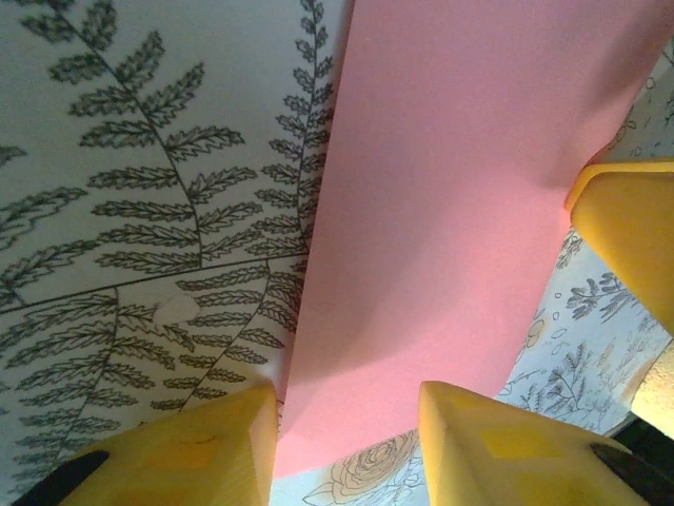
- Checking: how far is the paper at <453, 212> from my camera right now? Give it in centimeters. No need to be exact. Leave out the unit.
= 10
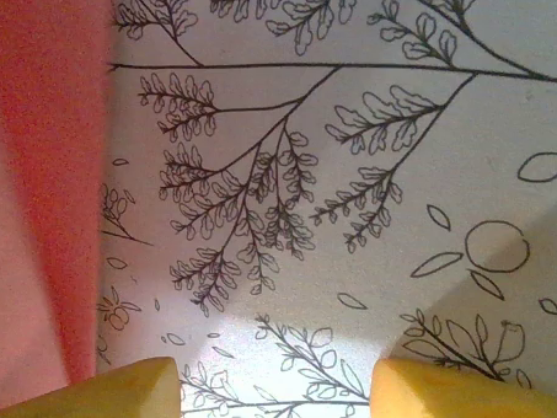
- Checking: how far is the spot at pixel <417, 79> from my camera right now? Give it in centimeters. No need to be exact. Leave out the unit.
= 7
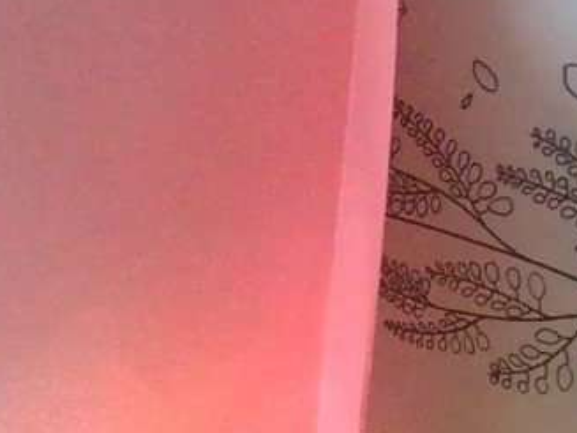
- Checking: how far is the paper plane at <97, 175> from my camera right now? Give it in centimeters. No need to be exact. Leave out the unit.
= 8
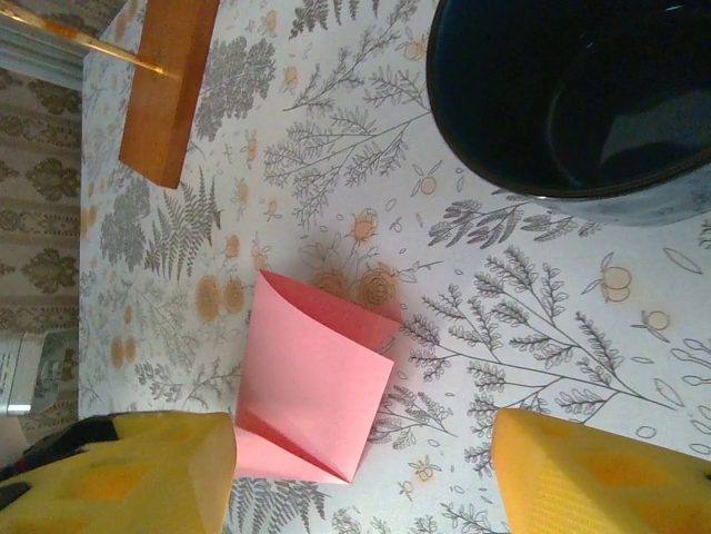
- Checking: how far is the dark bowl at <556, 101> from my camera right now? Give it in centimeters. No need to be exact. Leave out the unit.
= 17
